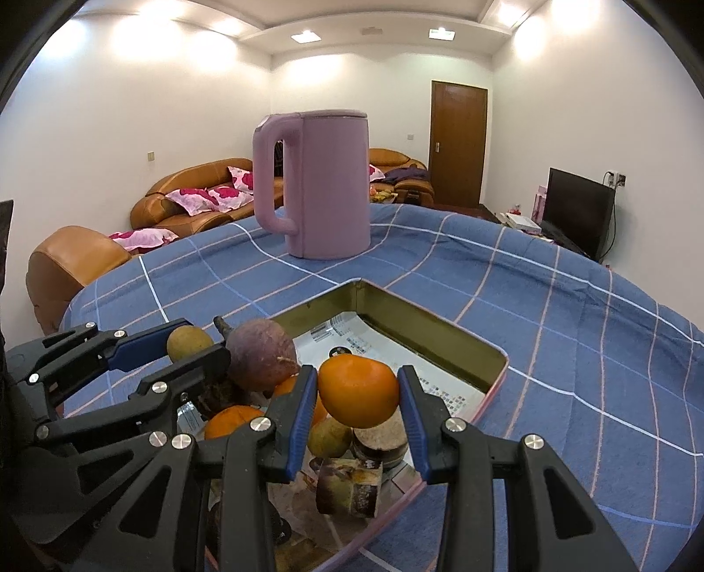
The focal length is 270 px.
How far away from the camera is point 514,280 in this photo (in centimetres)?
30.4

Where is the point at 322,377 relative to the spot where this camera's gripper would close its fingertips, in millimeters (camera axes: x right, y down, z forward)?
(-15, -4, -14)

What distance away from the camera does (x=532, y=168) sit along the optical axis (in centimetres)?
204.5

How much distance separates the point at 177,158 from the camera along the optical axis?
7.042 ft

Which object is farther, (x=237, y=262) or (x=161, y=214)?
(x=161, y=214)

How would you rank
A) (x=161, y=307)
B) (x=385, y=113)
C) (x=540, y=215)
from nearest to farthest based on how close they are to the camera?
1. (x=161, y=307)
2. (x=540, y=215)
3. (x=385, y=113)

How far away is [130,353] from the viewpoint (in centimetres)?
10.5

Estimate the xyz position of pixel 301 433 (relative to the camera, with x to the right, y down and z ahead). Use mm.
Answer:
(-18, 44, 82)

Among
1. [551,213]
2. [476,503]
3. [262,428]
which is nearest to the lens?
[476,503]

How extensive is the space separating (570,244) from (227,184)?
10.723ft

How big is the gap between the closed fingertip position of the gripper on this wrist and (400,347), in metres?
0.108

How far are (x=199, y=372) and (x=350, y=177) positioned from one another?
31.5cm

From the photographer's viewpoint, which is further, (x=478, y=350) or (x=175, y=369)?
(x=478, y=350)

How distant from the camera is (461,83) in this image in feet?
9.336

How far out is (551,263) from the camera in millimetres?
285

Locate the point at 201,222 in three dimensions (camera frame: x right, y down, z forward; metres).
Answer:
(-1.140, -0.594, 1.716)

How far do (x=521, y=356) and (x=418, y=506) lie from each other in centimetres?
16.9

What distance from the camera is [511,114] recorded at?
7.625 ft

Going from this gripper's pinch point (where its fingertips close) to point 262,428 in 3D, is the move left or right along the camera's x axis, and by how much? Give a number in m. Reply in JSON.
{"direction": "left", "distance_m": 0.030}

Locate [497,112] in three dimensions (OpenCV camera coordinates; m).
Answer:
(2.047, -2.723, 2.741)

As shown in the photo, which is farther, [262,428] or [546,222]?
[546,222]

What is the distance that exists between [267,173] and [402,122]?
4120 millimetres

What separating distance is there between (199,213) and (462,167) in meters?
3.705

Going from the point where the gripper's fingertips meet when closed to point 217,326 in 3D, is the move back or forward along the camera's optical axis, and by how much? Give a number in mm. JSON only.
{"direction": "forward", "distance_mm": 36}

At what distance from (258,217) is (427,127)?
417.2cm

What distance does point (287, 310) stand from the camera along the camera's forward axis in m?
0.200

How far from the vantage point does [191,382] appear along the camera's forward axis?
0.101m
